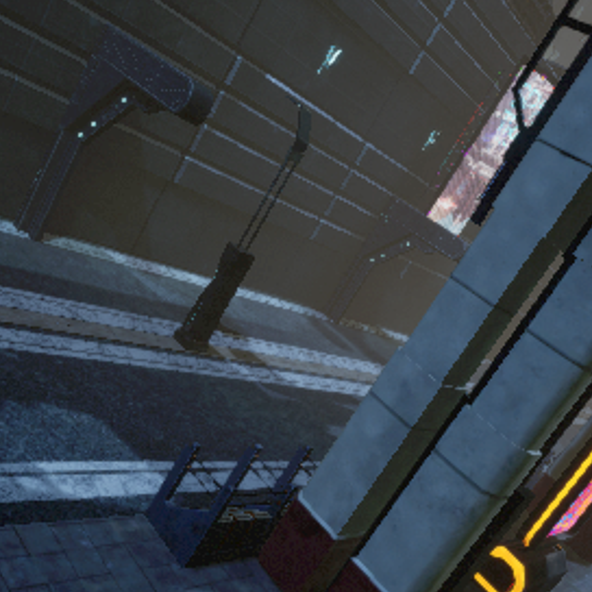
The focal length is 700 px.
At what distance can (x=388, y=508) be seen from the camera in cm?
882

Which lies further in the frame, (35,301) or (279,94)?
(279,94)

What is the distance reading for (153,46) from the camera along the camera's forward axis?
16.8 metres

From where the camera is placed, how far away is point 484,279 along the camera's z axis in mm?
8170

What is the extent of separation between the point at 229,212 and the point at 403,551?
46.8 feet

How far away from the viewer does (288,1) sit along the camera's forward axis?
18404 millimetres

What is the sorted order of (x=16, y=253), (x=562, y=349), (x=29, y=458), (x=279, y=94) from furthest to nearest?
(x=279, y=94), (x=16, y=253), (x=29, y=458), (x=562, y=349)

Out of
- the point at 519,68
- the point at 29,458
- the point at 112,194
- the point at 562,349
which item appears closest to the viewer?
the point at 562,349

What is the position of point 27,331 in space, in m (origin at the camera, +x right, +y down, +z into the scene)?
(-4.60, 0.68, 12.20)

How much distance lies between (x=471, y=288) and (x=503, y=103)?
19.9 meters

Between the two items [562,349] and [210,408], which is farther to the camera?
[210,408]

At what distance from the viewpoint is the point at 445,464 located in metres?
7.95

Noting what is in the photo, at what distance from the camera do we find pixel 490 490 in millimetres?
7641

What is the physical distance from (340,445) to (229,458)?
3.51 m

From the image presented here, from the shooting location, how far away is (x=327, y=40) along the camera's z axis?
19.8 metres

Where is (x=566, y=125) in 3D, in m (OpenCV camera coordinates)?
(3.04, -1.87, 7.88)

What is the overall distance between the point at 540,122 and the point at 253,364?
1002 cm

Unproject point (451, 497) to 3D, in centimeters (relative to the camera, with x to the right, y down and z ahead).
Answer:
(182, 236, 782)

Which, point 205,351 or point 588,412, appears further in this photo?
point 588,412

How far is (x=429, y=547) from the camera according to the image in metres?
7.86

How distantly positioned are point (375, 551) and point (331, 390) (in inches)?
391

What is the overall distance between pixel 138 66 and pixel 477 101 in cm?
1443

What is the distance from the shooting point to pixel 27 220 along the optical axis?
54.0 feet
